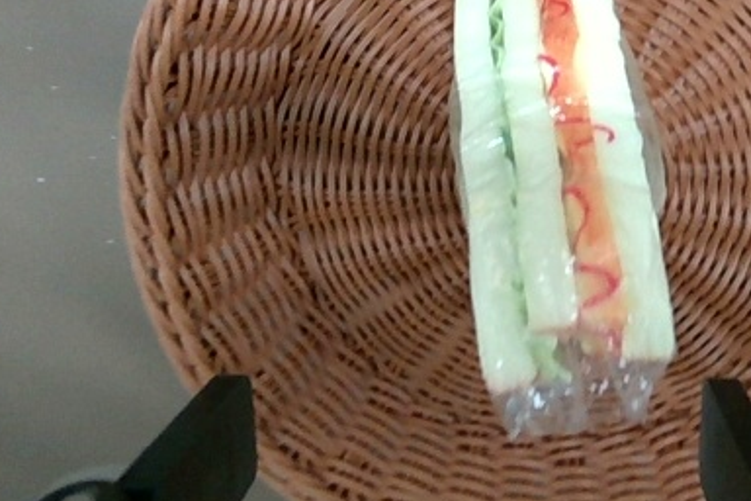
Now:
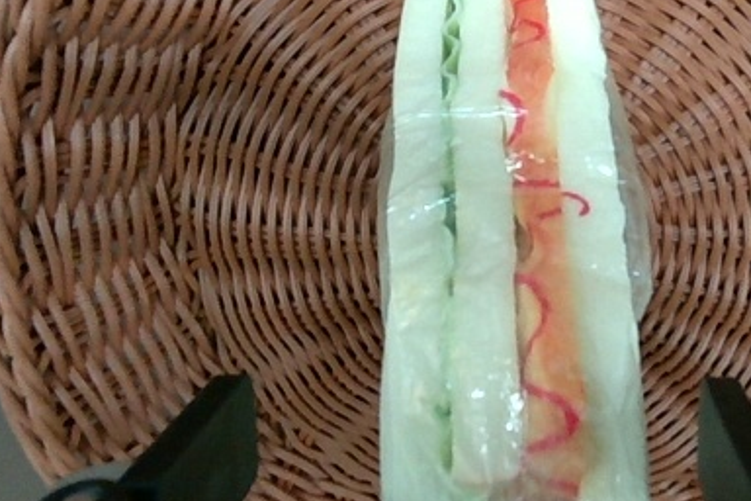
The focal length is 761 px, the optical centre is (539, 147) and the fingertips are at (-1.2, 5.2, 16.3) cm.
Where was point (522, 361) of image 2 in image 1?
[573, 247]
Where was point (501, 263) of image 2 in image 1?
[551, 175]
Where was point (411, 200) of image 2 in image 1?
[479, 140]
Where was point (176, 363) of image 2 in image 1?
[287, 309]
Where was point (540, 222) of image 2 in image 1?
[578, 148]
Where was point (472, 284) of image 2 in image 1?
[531, 192]
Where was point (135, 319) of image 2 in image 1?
[254, 274]
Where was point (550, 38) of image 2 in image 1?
[574, 12]
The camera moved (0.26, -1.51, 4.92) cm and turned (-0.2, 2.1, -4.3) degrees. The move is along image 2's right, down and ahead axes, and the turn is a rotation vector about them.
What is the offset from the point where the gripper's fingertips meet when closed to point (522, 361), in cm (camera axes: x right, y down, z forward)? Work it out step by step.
Match in image 1: (573, 247)
Lens distortion: small
With the camera's turn undone = (573, 247) rotated by (0.2, -2.1, 4.3) degrees = (538, 245)
Shift in y = 245 - 361 = -116 px
Pixels from centre = 245 - 147 = 98 px
Depth = (focal length · move down - pixels from centre · move ahead) / shift = (761 · (-1.51) - 98 · 4.92) / (-116) = (-1149.11 - 482.16) / (-116) = -1631.27 / (-116) = 14.1 cm
Right of the camera = (x - centre x) · depth / focal length = (522 - 539) · 14.1 / 761 = -0.3 cm
Down from the camera = (y - centre y) · depth / focal length = (361 - 147) · 14.1 / 761 = 4.0 cm
Offset = (right, down, depth) - fingertips = (-0.3, 4.0, 14.1) - (-1.2, 5.2, 16.3) = (0.9, -1.2, -2.2) cm
Between the fingers? maybe
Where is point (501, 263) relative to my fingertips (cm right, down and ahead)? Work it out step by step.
Match in image 1: (551, 175)
Lens distortion: small
With the camera's turn undone = (551, 175) rotated by (0.2, -2.1, 4.3) degrees = (521, 172)
Shift in y = 172 - 263 = -91 px
Pixels from centre = 172 - 147 = 25 px
Depth = (focal length · move down - pixels from centre · move ahead) / shift = (761 · (-1.51) - 25 · 4.92) / (-91) = (-1149.11 - 123) / (-91) = -1272.11 / (-91) = 14.0 cm
Right of the camera = (x - centre x) · depth / focal length = (501 - 539) · 14.0 / 761 = -0.7 cm
Down from the camera = (y - centre y) · depth / focal length = (263 - 147) · 14.0 / 761 = 2.1 cm
Offset = (right, down, depth) - fingertips = (-0.7, 2.1, 14.0) - (-1.2, 5.2, 16.3) = (0.5, -3.1, -2.3) cm
Between the fingers? no
